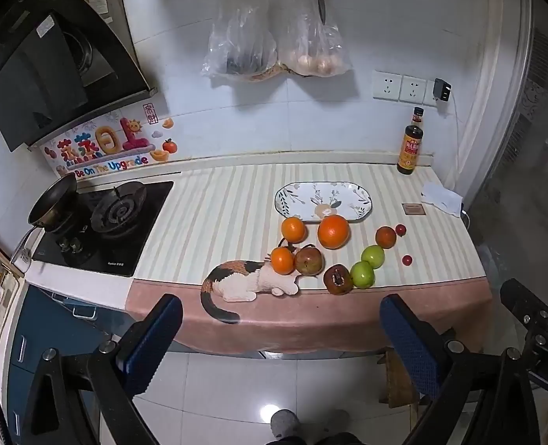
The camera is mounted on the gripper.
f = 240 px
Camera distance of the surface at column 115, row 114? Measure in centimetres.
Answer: That's 68.8 centimetres.
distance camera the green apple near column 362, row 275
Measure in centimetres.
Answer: Somewhere near 48.5 centimetres.
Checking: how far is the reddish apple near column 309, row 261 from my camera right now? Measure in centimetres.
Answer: That's 51.6 centimetres.
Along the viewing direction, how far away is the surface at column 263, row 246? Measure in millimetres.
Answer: Somewhere near 618 millimetres.
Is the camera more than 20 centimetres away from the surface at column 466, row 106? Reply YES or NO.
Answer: YES
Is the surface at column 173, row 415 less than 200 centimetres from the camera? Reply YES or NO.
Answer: YES
